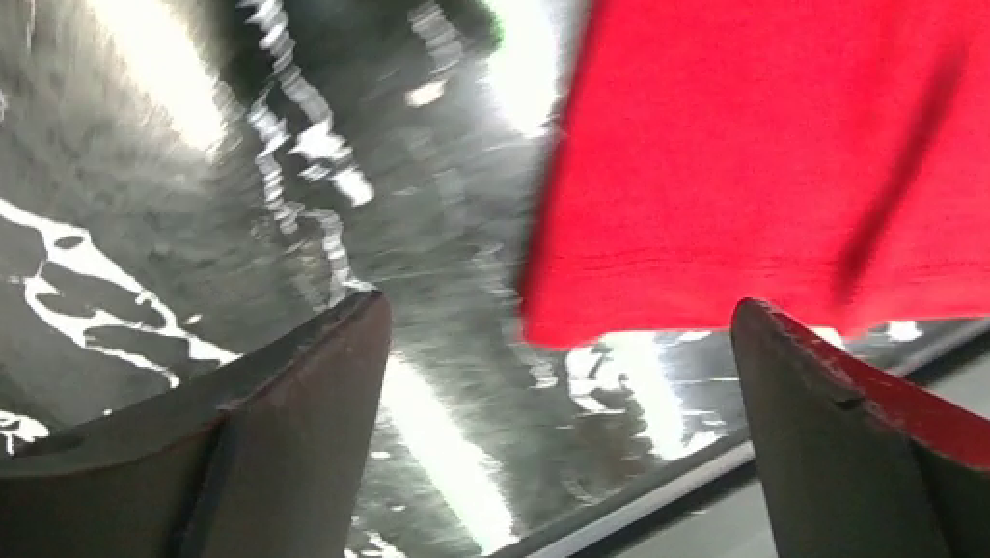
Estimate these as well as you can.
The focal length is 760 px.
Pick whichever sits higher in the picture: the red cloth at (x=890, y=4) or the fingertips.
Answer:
The red cloth at (x=890, y=4).
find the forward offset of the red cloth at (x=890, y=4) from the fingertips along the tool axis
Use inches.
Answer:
4.4in.
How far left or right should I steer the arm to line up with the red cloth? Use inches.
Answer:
3.8in to the right.
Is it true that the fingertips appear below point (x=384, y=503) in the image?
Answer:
No.
